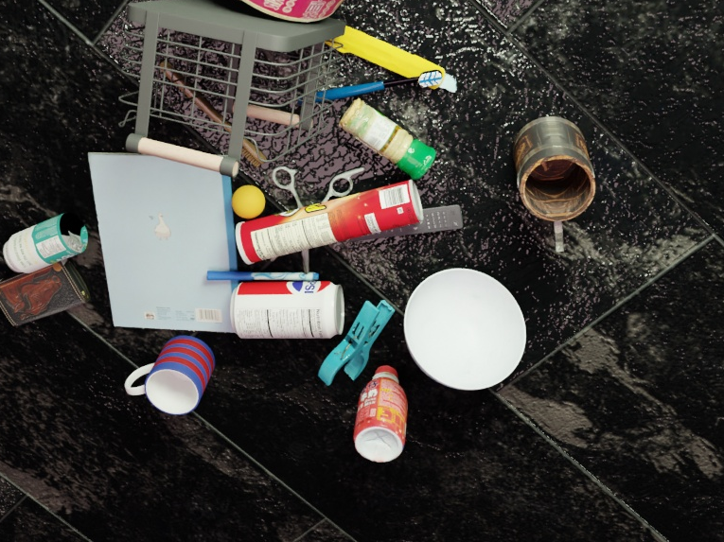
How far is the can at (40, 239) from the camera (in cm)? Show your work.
Opposite edges: (5, 261), (86, 227)
Real size ≈ 11.2 cm
Apparent size = √((86 - 5)² + (261 - 227)²) = 88 px
Focal length ≈ 870 px
Distance from the camera = focal length × real size / apparent size = 870 × 11.2 / 88 = 110.7 cm
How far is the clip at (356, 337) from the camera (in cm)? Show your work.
Opposite edges: (387, 301), (328, 385)
Real size ≈ 13.1 cm
Apparent size = √((387 - 328)² + (385 - 301)²) = 103 px
Distance from the camera = focal length × real size / apparent size = 870 × 13.1 / 103 = 110.7 cm
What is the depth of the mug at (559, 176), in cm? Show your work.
Opposite edges: (526, 123), (563, 251)
Real size ≈ 14.3 cm
Apparent size = √((563 - 526)² + (251 - 123)²) = 133 px
Distance from the camera = focal length × real size / apparent size = 870 × 14.3 / 133 = 93.5 cm
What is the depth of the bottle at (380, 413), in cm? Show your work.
Opposite edges: (385, 365), (378, 462)
Real size ≈ 12.2 cm
Apparent size = √((385 - 378)² + (462 - 365)²) = 97 px
Distance from the camera = focal length × real size / apparent size = 870 × 12.2 / 97 = 109.4 cm
